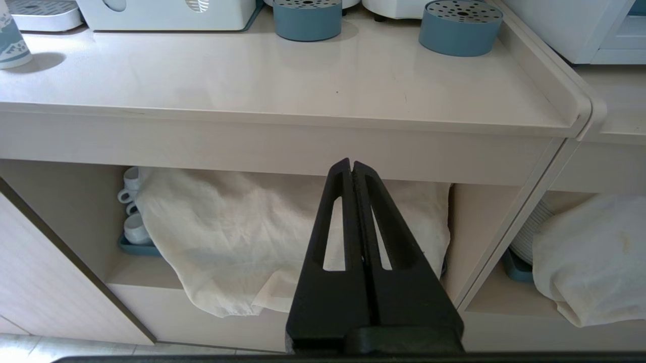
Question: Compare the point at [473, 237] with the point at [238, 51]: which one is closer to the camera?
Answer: the point at [238, 51]

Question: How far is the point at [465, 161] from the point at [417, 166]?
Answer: around 61 mm

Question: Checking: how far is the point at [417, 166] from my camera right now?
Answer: around 432 mm

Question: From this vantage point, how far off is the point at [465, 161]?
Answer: around 422 mm

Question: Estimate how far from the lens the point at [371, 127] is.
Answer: around 394 mm

